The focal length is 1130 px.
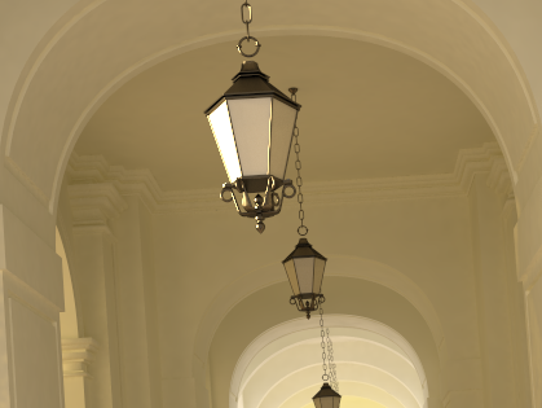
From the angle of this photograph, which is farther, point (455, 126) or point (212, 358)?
point (212, 358)

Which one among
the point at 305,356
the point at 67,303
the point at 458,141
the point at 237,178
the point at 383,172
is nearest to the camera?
the point at 237,178

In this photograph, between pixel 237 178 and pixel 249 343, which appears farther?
pixel 249 343

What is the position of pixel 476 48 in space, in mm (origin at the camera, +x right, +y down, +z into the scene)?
(1467, -1079, 8439)

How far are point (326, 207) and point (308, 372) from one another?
17.4 meters

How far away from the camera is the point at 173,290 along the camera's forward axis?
16.3 m

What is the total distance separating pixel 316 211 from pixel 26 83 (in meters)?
8.59

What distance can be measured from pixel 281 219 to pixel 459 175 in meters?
2.57

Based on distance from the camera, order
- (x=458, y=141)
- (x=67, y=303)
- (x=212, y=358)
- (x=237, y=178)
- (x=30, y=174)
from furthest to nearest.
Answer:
(x=212, y=358), (x=458, y=141), (x=67, y=303), (x=30, y=174), (x=237, y=178)

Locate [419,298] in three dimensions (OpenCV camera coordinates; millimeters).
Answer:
(2154, 1330, 16605)

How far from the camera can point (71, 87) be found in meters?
8.85

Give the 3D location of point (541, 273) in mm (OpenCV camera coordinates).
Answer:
(1933, 472, 8127)

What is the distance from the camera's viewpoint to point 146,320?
602 inches

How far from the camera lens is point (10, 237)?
7.86 metres

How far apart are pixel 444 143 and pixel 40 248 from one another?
764cm

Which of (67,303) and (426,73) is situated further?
(67,303)

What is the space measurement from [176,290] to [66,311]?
2547 mm

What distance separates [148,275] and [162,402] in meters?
1.74

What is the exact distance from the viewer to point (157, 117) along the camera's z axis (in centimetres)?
1381

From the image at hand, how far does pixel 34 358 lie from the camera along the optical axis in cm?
814

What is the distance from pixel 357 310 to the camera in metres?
20.6

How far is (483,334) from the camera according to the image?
15.2 metres

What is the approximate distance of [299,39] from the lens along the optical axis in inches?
471
